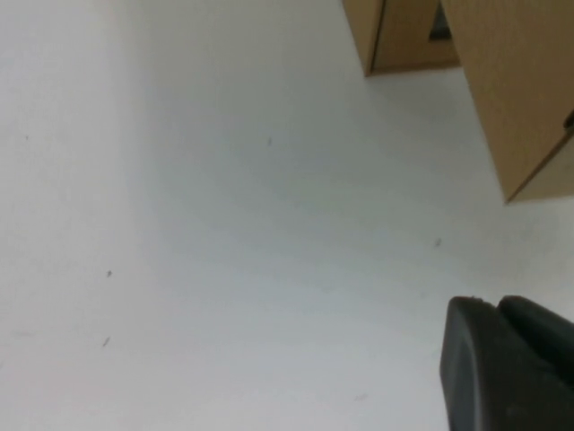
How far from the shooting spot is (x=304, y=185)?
0.405 metres

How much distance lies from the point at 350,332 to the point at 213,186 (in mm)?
148

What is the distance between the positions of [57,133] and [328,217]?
0.230 m

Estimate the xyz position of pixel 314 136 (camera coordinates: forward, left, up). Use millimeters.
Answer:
(427, -21, 66)

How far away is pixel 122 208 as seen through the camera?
1.314 feet

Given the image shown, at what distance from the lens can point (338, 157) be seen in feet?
1.365

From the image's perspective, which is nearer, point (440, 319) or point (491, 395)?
point (491, 395)

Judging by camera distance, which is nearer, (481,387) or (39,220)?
(481,387)

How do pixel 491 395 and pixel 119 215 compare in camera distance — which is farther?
pixel 119 215

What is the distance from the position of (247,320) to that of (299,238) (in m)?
0.069

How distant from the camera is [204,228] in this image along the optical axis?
0.389m

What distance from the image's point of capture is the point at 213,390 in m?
0.342

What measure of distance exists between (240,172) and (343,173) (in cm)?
7.8

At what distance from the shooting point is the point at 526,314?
4.20 inches

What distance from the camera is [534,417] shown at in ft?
0.241

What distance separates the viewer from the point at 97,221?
395mm

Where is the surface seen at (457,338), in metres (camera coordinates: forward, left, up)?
(0.106, -0.033, -0.023)
